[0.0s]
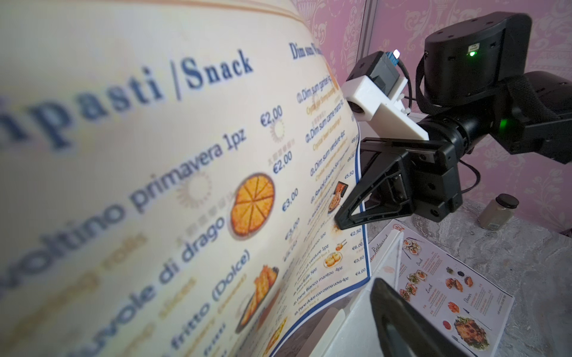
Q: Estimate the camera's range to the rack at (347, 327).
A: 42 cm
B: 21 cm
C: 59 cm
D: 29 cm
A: B
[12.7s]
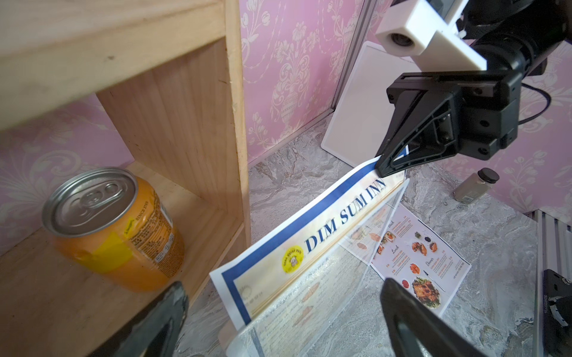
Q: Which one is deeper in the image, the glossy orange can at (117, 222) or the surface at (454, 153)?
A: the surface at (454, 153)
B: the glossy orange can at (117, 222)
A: A
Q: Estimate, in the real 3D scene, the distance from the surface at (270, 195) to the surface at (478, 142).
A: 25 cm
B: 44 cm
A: B
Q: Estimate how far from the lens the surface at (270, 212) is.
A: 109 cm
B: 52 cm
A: B
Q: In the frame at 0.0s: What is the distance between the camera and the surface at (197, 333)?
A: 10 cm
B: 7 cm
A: B
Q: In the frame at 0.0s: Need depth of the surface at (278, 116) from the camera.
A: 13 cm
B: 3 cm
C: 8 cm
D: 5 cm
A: C
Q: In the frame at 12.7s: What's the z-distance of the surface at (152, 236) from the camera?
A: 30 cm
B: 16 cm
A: B
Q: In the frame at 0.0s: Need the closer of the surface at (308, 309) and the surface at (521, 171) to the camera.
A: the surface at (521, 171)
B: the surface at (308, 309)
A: B
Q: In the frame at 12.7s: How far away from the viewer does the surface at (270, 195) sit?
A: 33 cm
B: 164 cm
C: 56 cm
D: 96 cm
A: C
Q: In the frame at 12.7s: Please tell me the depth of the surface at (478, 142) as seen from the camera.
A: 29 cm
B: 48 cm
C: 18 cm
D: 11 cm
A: C
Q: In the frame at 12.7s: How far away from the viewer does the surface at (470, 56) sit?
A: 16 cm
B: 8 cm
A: A
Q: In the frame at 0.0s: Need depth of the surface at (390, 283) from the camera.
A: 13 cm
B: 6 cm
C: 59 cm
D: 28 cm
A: D
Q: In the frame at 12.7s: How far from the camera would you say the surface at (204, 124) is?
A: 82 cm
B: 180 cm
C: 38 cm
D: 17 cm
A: D
